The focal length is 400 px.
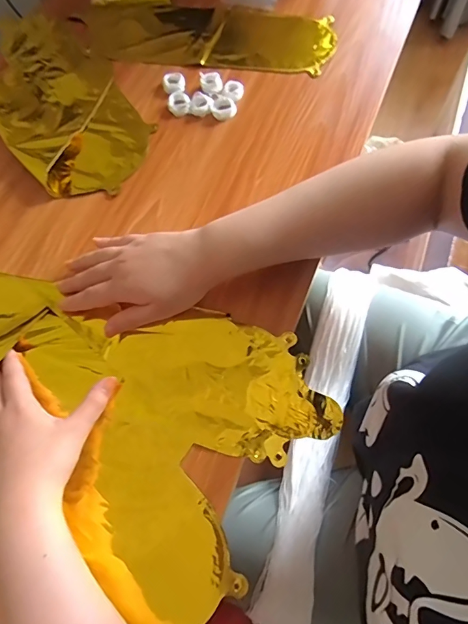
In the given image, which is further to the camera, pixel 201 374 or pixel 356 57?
pixel 356 57

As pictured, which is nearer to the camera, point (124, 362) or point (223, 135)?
point (124, 362)

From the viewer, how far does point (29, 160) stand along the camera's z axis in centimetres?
48.4

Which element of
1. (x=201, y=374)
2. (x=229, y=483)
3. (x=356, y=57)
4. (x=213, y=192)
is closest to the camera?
(x=229, y=483)

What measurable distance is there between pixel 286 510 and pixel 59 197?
0.48m

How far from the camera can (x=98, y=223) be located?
17.93 inches

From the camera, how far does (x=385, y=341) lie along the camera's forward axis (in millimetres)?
587

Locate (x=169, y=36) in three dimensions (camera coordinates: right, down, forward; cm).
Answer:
(-9.6, -40.9, 59.4)

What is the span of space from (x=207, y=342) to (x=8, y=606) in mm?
242

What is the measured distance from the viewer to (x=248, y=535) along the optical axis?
49.3 cm

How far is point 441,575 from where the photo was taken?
24.3cm

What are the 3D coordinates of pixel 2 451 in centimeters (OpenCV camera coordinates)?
(-18.6, 11.2, 32.3)

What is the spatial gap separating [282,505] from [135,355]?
0.29 m

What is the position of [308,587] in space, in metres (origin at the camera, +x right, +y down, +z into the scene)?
(0.088, 0.324, 0.471)

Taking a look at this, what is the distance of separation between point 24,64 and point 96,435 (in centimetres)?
53.9

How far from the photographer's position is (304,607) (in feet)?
1.56

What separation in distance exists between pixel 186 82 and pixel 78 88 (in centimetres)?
15.0

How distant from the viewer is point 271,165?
47.6cm

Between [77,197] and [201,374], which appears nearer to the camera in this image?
[201,374]

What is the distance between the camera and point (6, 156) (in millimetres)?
503

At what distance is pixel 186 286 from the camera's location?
369 mm

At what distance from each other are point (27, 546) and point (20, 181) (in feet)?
1.32

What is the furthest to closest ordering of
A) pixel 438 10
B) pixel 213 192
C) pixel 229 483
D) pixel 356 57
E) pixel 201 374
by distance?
pixel 438 10, pixel 356 57, pixel 213 192, pixel 201 374, pixel 229 483
